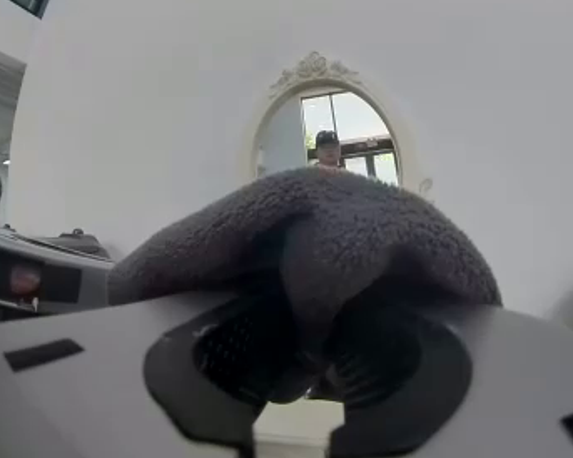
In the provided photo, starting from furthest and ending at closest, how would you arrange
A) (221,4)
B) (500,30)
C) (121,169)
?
1. (121,169)
2. (221,4)
3. (500,30)

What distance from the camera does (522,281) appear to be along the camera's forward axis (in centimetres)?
60.5

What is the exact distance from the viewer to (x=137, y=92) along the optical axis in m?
0.866

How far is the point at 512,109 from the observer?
54.2 centimetres

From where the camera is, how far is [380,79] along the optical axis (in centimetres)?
63.3

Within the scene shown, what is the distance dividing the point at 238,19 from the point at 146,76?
45.1 centimetres

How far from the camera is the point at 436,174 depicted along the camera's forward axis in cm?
62.8

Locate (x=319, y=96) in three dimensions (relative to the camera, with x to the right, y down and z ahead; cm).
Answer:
(10.5, -42.1, 72.7)

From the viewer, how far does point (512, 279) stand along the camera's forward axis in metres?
0.612

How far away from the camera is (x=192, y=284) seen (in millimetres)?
93

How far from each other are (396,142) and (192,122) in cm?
68.3

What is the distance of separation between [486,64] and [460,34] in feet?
0.454

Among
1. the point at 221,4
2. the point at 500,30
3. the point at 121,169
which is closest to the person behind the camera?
the point at 500,30

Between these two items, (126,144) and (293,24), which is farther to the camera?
(126,144)

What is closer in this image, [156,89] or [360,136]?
[360,136]

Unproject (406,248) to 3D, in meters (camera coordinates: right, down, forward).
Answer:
(0.039, 0.008, 0.080)

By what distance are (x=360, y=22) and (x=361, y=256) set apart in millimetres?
887

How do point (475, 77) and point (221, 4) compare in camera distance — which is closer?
point (475, 77)

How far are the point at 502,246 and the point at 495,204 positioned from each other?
0.408 feet

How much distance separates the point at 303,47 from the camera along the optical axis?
67.8 centimetres

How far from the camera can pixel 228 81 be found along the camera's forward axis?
0.757 m

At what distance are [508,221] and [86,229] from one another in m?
1.596

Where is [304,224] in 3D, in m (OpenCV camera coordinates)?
(0.006, -0.001, 0.085)
